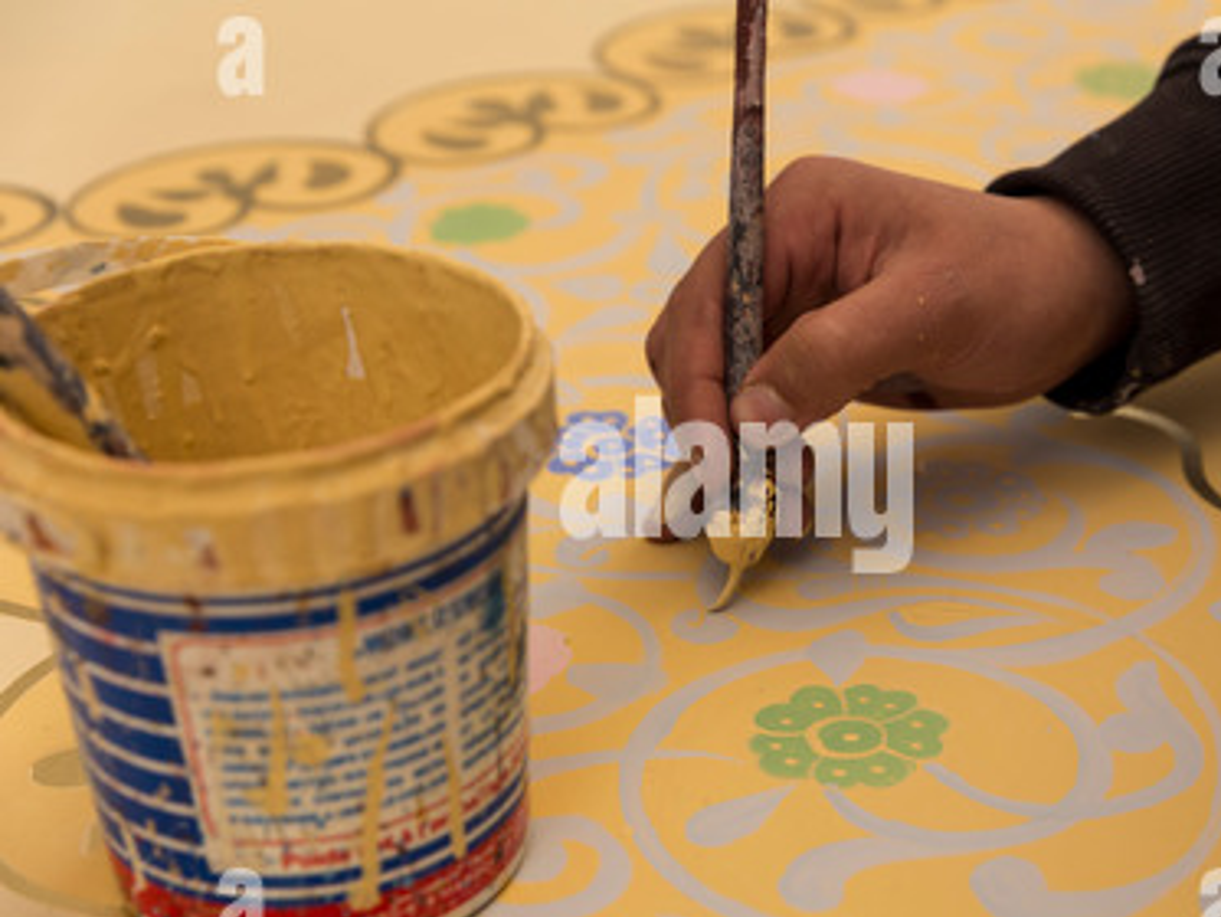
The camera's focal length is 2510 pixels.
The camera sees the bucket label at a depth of 59.1 cm.
